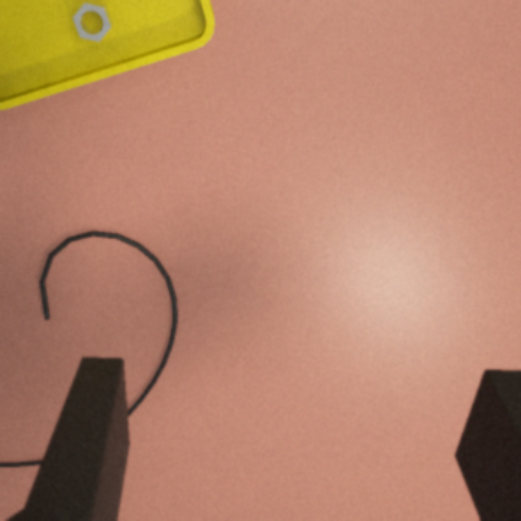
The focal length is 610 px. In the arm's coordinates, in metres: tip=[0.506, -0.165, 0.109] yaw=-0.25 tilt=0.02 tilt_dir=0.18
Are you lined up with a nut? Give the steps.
Nut: pixel (84, 29)
Where the gripper would land: (247, 107)
Gap right in the image ≈ -0.066 m
Gap up in the image ≈ 0.032 m
Image right, in the arm's axes = (cos(yaw), sin(yaw)) = (cos(-0.25), sin(-0.25)) = (0.969, -0.247)
Image up, in the arm's axes = (-sin(yaw), cos(yaw)) = (0.247, 0.969)
Move = gap right × image right + gap up × image up = -0.066 × (0.969, -0.247) + 0.032 × (0.247, 0.969) = (-0.056, 0.047) m
New position = tip + move = (0.506, -0.165) + (-0.056, 0.047) = (0.450, -0.118) m
Distance to move = √((-0.056)² + 0.047²) = 0.073 m
Lined up (within 0.02 m)? 0.073 ≥ 0.02, so no
